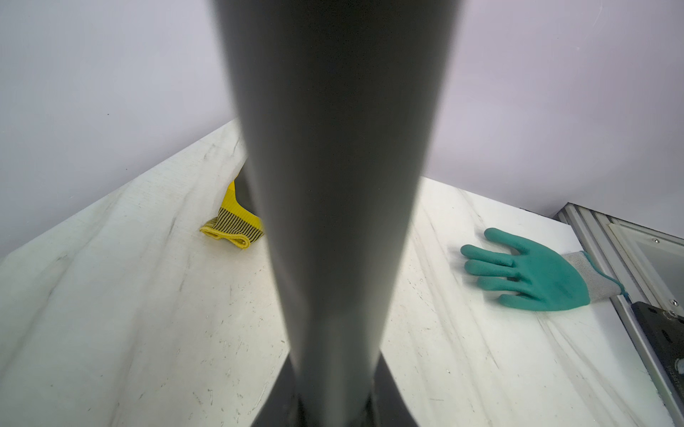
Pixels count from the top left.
<question>Test item: indicate whether the yellow glove at (x=232, y=222) is located left or right of the gripper.</question>
<answer>left</answer>
<question>How far in front of the end effector tip, along its axis, is the yellow glove at (x=232, y=222) in m? Roughly is fine. Just the number.</question>
<answer>0.21</answer>
